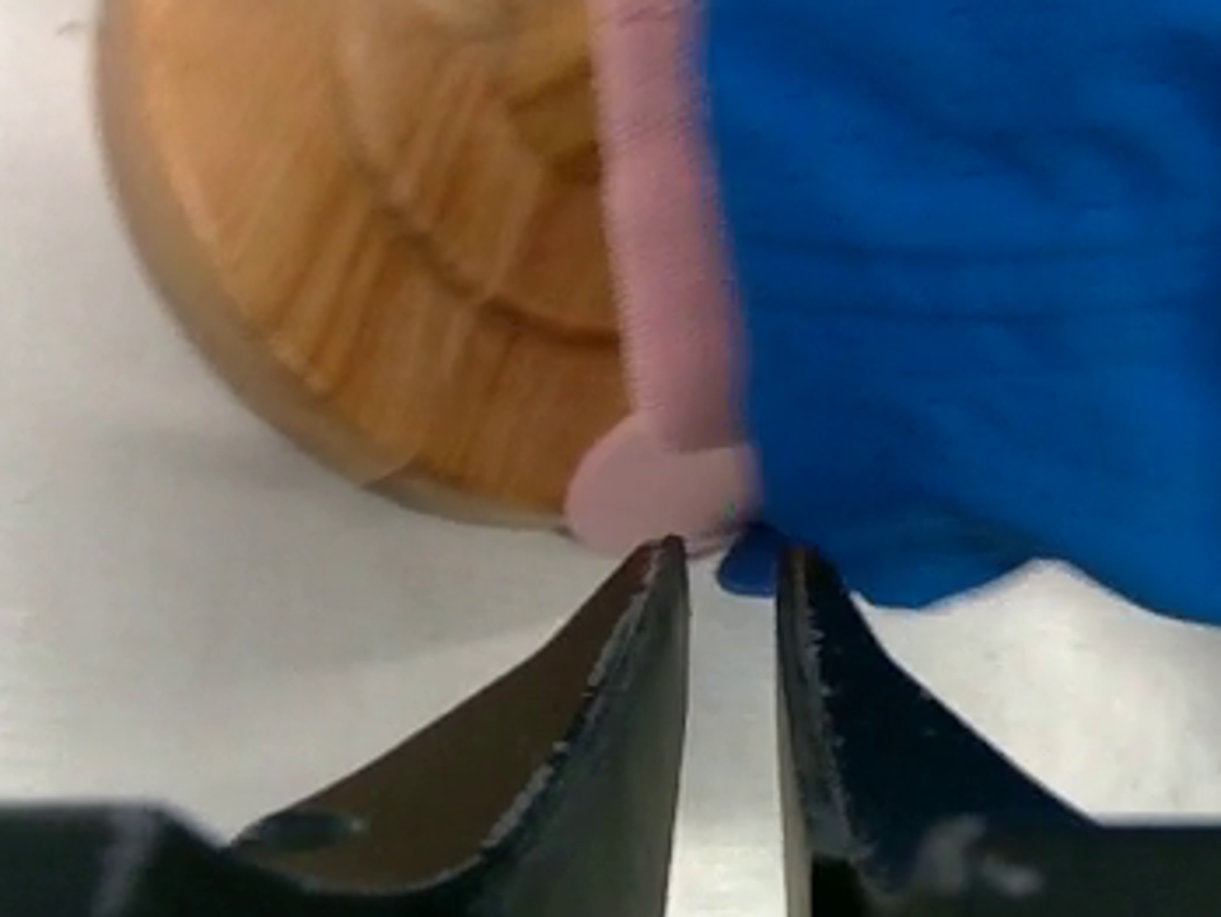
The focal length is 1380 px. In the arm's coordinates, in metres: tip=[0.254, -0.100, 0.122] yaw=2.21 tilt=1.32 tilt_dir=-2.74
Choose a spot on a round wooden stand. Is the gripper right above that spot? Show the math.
Round wooden stand: pixel (355, 166)
Going straight down, the gripper lands at: (324, 666)
Error right in the image ~ -0.017 m (as if seen from straight overhead; perspective puts the point's pixel right of the landing spot)
Error up in the image ~ 0.073 m
Image right, in the arm's axes = (cos(yaw), sin(yaw)) = (cos(2.21), sin(2.21)) = (-0.597, 0.803)
Image up, in the arm's axes = (-sin(yaw), cos(yaw)) = (-0.803, -0.597)
Move = error right * image right + error up * image up = -0.017 * (-0.597, 0.803) + 0.073 * (-0.803, -0.597) = (-0.048, -0.057) m
New position = tip + move = (0.254, -0.100) + (-0.048, -0.057) = (0.206, -0.157) m
Length of the move = sqrt((-0.048)**2 + (-0.057)**2) = 0.075 m
Lined up (within 0.02 m)? 0.075 >= 0.02, so no
